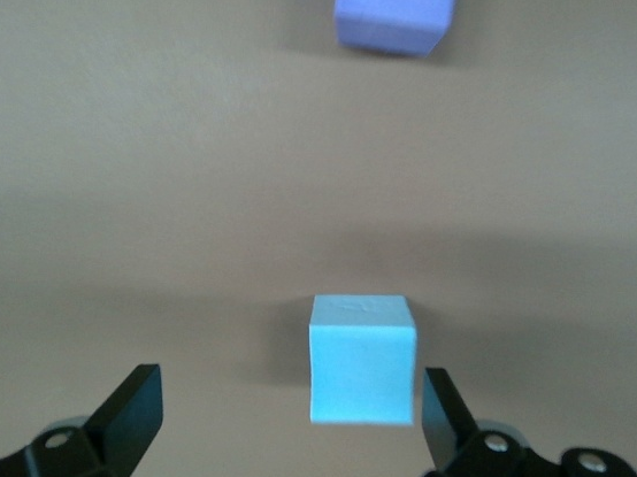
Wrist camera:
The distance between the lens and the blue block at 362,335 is 249 mm.
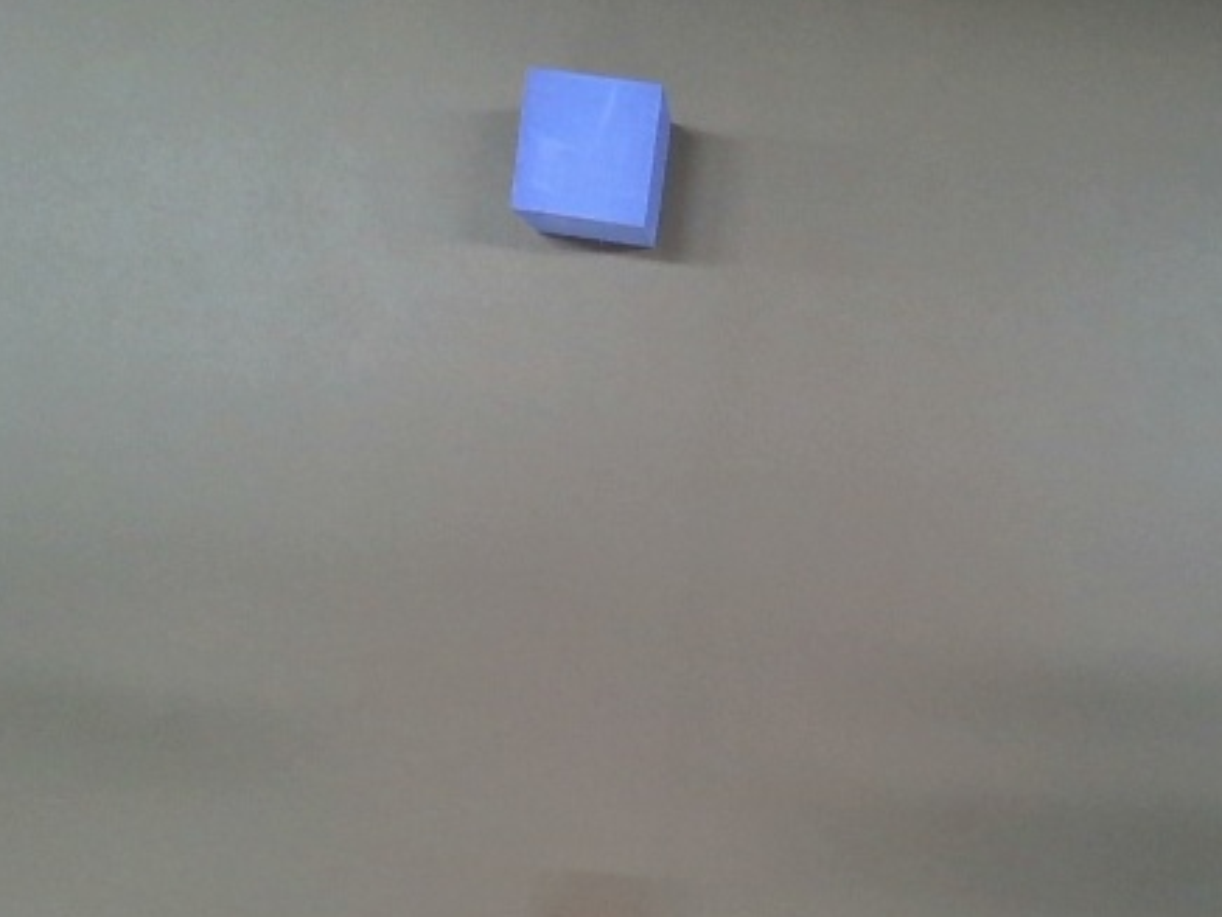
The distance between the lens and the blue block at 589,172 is 471 mm.
